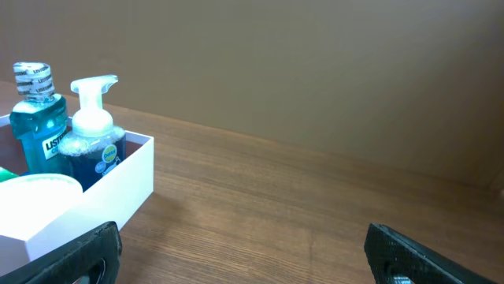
Distance from the fingertips to the teal bottle at (39,117): 298 mm.
